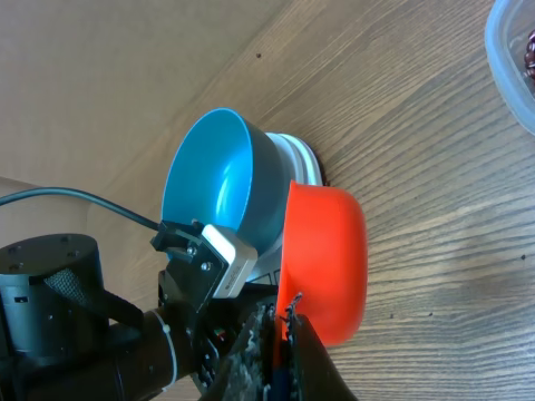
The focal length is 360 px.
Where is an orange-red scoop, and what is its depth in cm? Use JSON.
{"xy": [324, 262], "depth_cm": 11.0}
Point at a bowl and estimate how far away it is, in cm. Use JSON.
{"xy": [219, 178], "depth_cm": 43.0}
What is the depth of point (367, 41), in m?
0.379
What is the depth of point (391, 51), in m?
0.352
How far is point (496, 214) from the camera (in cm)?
25.2
